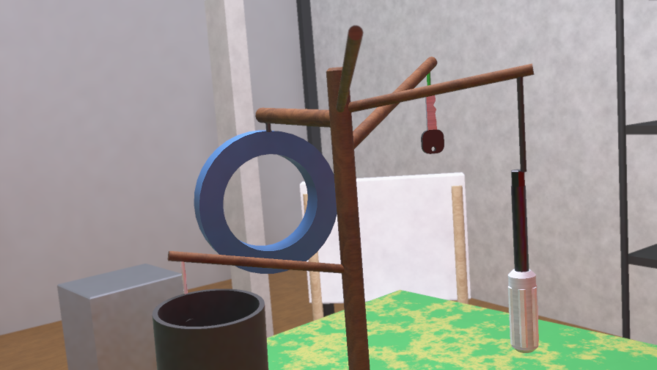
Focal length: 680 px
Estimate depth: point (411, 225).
173 cm.
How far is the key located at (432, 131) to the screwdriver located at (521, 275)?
17 cm.
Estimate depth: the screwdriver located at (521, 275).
42 cm.
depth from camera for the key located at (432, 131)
56 cm.
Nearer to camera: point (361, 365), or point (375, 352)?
Point (361, 365).
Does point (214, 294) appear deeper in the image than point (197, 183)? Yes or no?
No.
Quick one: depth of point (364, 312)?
46 cm.
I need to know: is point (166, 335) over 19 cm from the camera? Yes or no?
Yes.
